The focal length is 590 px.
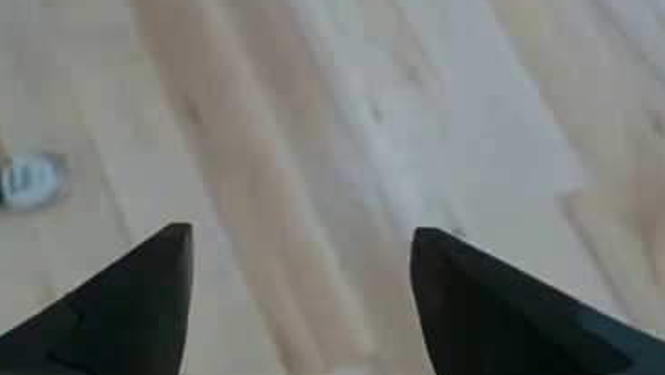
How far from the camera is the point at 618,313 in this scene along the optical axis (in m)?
0.305

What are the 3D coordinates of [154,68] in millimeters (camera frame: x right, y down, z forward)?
(-93, -62, 295)

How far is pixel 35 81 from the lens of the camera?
0.942ft

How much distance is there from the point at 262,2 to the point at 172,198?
0.114m

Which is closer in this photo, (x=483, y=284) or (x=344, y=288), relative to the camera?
(x=483, y=284)

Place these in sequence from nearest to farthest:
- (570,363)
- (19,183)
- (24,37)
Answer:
(570,363) < (19,183) < (24,37)

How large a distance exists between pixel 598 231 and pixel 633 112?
0.065 meters

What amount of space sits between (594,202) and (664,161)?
0.042 metres

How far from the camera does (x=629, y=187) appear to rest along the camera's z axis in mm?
315

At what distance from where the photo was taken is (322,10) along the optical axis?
310 millimetres

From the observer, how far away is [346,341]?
11.32 inches

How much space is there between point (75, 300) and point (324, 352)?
0.225 metres

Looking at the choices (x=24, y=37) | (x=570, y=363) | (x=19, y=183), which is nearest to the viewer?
(x=570, y=363)

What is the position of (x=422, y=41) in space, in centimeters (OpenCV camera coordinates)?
(4.6, -7.7, 31.4)

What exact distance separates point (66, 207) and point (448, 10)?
222mm

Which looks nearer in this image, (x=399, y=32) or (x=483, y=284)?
(x=483, y=284)

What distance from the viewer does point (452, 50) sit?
315 mm

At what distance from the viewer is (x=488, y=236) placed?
0.303m

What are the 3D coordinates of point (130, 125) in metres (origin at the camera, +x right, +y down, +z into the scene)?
(-0.103, -0.032, 0.290)

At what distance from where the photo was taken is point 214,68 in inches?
11.77

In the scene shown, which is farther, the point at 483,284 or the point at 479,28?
the point at 479,28

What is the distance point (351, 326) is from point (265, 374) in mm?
46

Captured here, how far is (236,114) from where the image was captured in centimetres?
29.7
